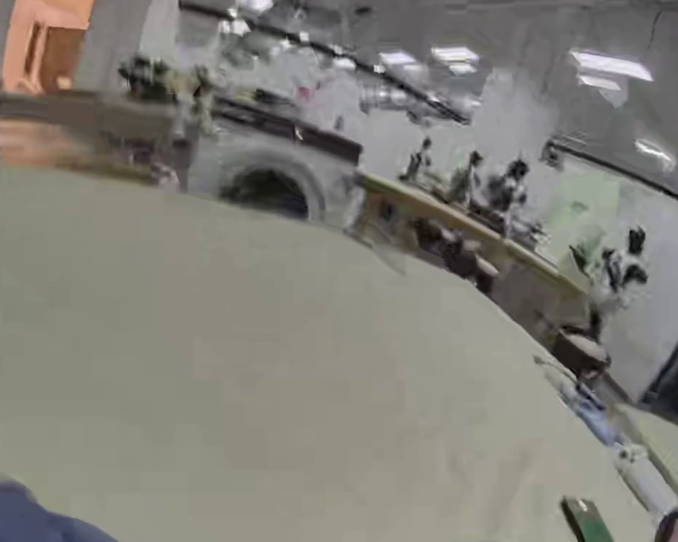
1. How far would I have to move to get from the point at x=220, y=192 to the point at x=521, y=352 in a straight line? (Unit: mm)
Close to 1098 millimetres.
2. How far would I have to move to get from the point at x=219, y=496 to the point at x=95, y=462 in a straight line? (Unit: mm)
Close to 90 millimetres.
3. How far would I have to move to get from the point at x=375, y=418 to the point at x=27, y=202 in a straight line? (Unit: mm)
Close to 776 millimetres.
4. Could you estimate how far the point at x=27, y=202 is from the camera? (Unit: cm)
That's 67.8 centimetres.
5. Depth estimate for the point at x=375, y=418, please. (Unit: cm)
Looks like 42.5 centimetres.
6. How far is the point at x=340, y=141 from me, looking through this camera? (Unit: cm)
The point at x=340, y=141 sits about 151.7 centimetres away.
